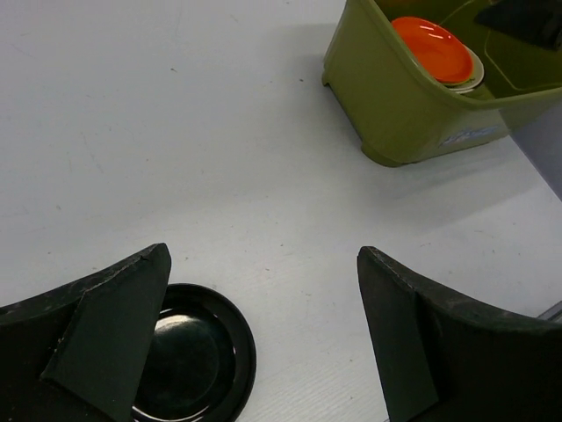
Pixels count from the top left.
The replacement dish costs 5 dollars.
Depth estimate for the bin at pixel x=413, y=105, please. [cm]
42.4 centimeters.

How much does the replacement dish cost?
5 dollars

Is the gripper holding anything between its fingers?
No, the gripper's fingers are open with nothing held between them.

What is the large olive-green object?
It is a plastic bin.

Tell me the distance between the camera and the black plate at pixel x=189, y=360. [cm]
33.7 centimeters.

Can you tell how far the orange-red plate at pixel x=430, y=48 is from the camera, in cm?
55.5 centimeters.

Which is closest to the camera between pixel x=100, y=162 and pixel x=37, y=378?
Pixel x=37, y=378.

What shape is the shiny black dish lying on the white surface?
The shiny black dish is round.

